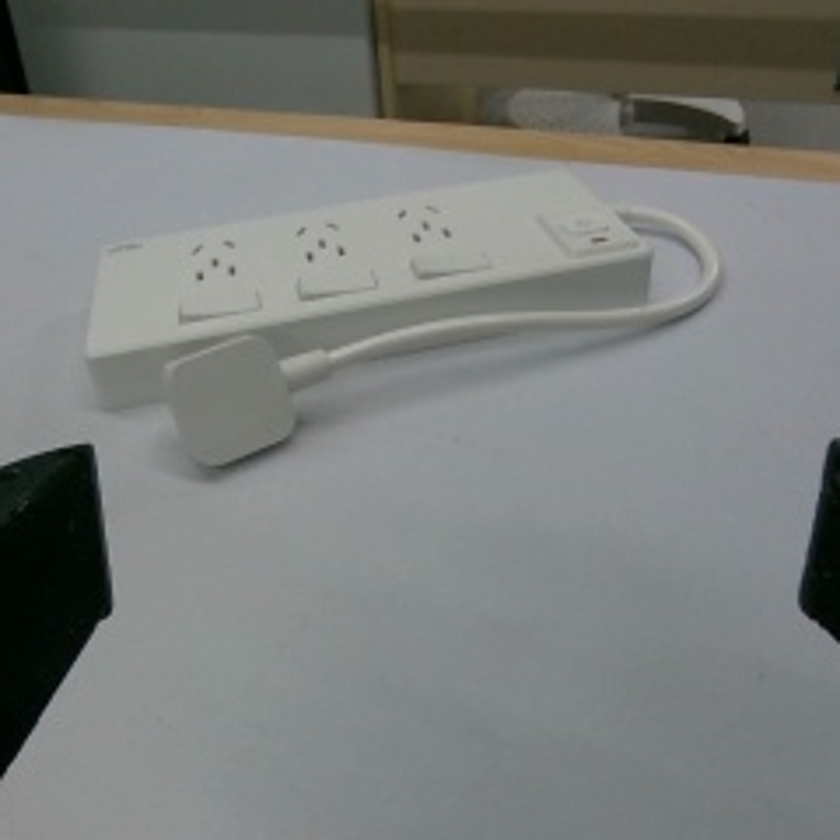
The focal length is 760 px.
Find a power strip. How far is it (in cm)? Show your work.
Location: (320, 278)
Edge pixels: (89, 332), (625, 225)
Size in the image = sqrt((625 - 89)**2 + (332 - 225)**2) = 547 px
True size ~ 20.8 cm
Depth = focal length * true size / size in the image = 760 * 20.8 / 547 = 28.9 cm
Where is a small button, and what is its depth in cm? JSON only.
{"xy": [442, 264], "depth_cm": 28.9}
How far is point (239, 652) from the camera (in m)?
0.195
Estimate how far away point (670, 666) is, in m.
0.183
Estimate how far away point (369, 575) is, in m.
0.211
